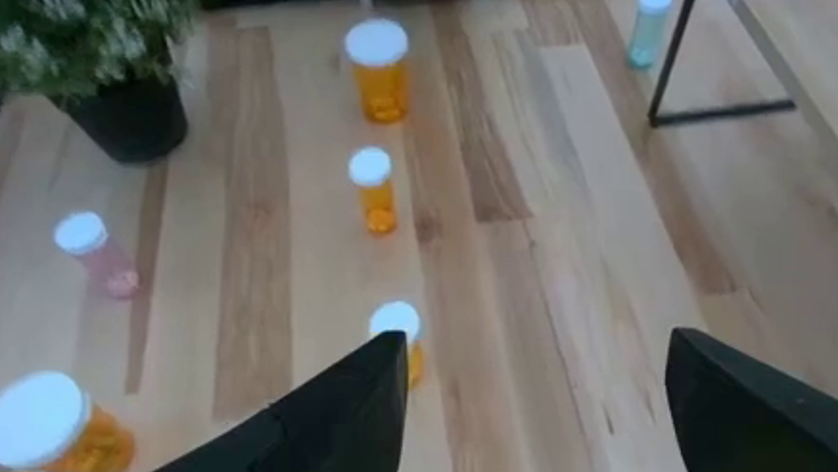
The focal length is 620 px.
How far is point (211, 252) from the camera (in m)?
0.43
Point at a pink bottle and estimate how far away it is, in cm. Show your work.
Location: (83, 240)
Edges: (66, 218), (136, 289)
Span in the image = sqrt((136 - 66)**2 + (289 - 218)**2) = 100 px
Actual span ~ 6.3 cm
Distance from the camera = focal length * actual span / span in the image = 620 * 6.3 / 100 = 39.1 cm
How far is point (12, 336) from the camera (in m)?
0.39
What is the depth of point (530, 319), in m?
0.40
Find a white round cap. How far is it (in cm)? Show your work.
Location: (378, 43)
Edges: (346, 43), (407, 43)
Span in the image = 407 - 346 = 61 px
Actual span ~ 4.5 cm
Distance from the camera = focal length * actual span / span in the image = 620 * 4.5 / 61 = 45.7 cm
